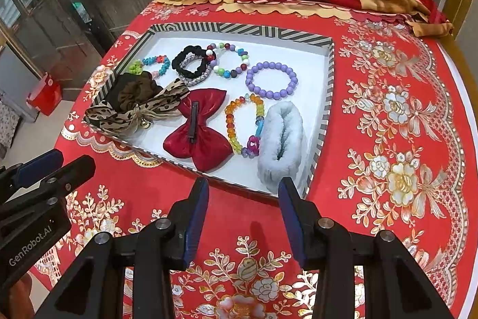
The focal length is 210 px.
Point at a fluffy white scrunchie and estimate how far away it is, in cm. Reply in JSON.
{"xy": [281, 141], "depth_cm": 19.1}
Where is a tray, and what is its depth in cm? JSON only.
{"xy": [305, 51], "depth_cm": 29.5}
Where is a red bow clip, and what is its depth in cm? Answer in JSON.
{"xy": [195, 141], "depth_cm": 23.7}
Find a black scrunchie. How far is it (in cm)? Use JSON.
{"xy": [197, 50], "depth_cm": 31.0}
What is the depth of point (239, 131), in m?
0.25
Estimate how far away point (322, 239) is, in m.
0.07
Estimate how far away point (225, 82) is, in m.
0.29
